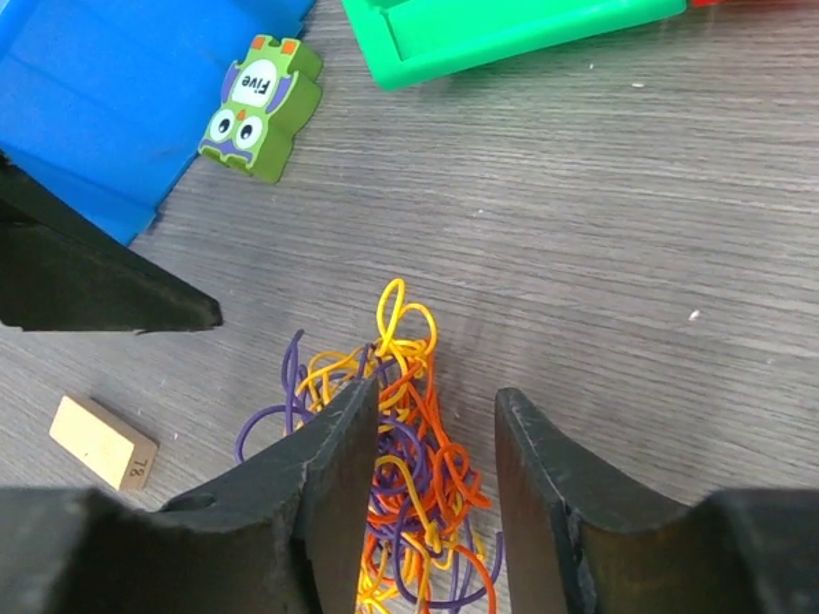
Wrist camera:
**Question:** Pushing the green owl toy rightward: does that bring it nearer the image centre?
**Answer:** yes

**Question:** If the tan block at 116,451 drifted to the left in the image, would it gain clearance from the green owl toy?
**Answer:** yes

